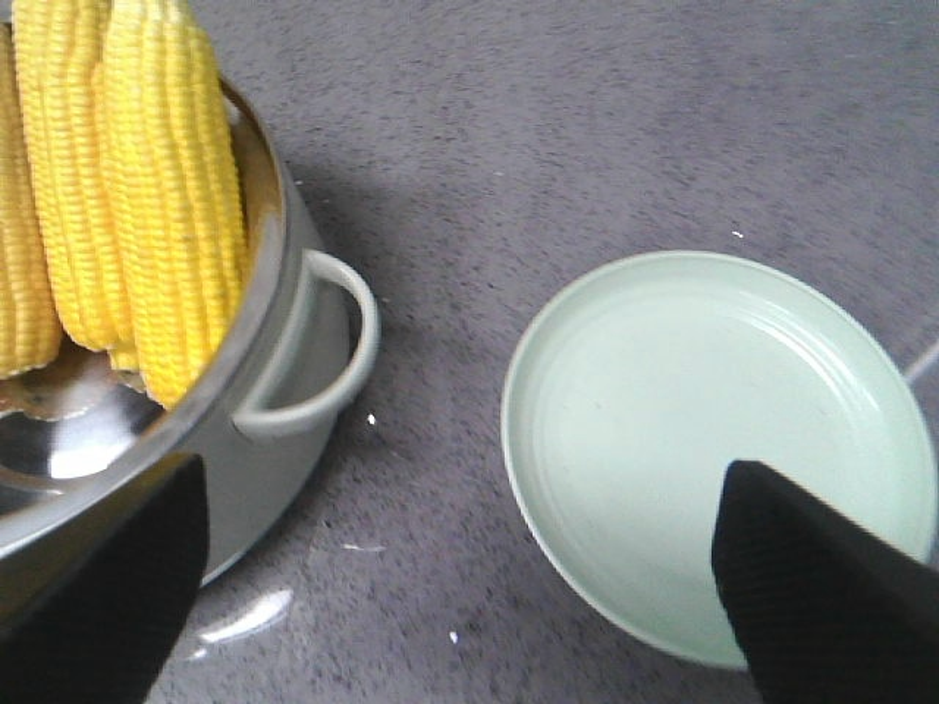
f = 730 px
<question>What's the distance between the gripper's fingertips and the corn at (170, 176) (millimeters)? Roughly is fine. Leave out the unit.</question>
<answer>206</answer>
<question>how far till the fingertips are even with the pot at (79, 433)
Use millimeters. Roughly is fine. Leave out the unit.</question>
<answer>206</answer>
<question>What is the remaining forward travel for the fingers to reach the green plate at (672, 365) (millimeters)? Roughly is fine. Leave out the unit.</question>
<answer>251</answer>
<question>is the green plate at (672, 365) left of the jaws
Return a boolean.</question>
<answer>false</answer>
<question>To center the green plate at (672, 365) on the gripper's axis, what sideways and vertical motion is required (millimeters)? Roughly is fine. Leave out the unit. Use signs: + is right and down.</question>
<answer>110, 86</answer>
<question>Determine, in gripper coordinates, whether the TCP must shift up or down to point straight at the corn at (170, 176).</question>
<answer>up</answer>
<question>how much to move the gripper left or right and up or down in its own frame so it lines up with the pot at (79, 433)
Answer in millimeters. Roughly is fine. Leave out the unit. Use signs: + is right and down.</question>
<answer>-181, 99</answer>
